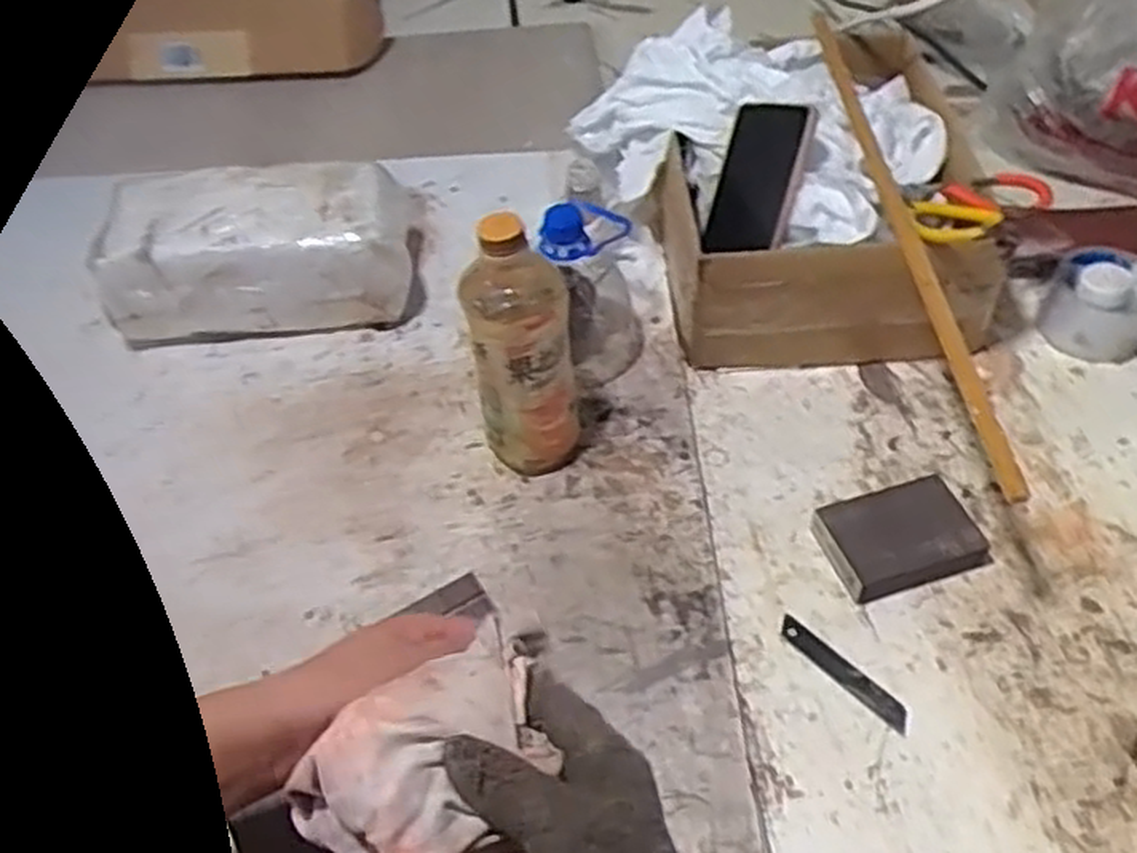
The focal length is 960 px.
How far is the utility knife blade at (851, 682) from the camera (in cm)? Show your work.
Edges: (782, 622), (906, 724)
Real size: about 10.7 cm
Size in the image = sqrt((906 - 782)^2 + (724 - 622)^2) = 161 px
Depth = focal length * real size / size in the image = 960 * 10.7 / 161 = 63.8 cm
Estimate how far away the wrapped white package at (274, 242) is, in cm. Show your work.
Edges: (87, 263), (409, 240)
Real size: about 29.2 cm
Size in the image = sqrt((409 - 87)^2 + (263 - 240)^2) = 323 px
Depth = focal length * real size / size in the image = 960 * 29.2 / 323 = 86.8 cm
